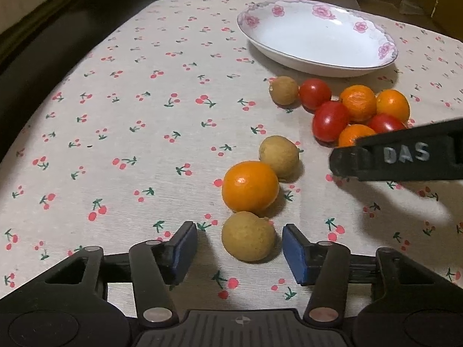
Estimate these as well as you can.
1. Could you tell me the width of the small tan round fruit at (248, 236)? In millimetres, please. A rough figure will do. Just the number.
31
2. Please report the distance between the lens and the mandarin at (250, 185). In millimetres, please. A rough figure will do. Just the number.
164
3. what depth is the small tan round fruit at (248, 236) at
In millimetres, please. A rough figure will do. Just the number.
150
